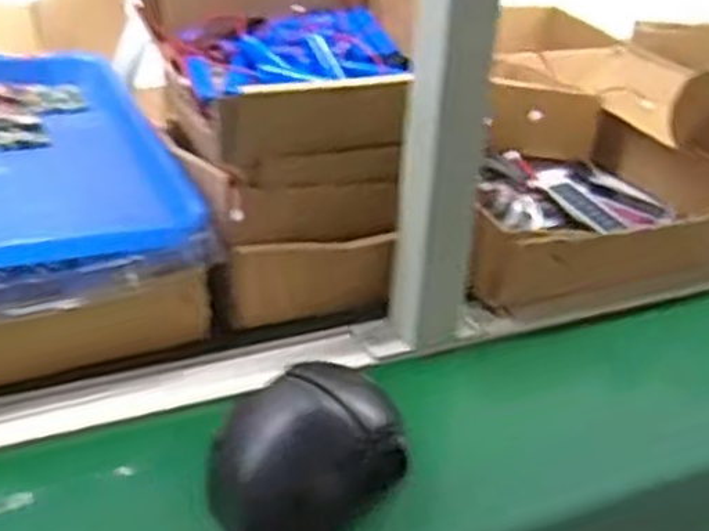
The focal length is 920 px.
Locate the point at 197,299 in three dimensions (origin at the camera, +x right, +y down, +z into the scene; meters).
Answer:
(-0.114, 0.024, 0.663)

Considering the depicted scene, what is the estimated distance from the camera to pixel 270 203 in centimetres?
65.8

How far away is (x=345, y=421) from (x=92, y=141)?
350mm

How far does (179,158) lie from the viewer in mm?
713

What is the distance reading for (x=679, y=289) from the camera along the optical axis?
0.85m

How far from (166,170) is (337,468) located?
0.28 metres

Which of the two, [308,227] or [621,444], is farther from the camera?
[621,444]

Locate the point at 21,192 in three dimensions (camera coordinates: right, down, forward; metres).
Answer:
(-0.245, -0.053, 0.668)

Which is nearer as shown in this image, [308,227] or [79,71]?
[308,227]

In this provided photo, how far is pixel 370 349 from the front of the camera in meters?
0.70

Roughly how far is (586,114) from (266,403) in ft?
1.85

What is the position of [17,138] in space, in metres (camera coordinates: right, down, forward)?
(-0.275, -0.103, 0.736)

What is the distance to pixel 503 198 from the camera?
2.687ft

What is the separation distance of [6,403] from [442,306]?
330 millimetres

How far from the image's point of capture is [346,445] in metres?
0.53

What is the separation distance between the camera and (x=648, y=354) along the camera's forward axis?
1.08 m

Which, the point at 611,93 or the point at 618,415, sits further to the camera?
the point at 618,415

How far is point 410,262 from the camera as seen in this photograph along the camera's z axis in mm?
669

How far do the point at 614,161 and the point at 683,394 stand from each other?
0.29 metres

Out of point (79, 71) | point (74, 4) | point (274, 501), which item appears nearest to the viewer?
point (274, 501)

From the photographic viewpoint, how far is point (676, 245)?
2.638ft

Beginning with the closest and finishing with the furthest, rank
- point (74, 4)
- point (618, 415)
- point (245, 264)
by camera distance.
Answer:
point (245, 264)
point (74, 4)
point (618, 415)

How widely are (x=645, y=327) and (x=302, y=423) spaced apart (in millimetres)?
650
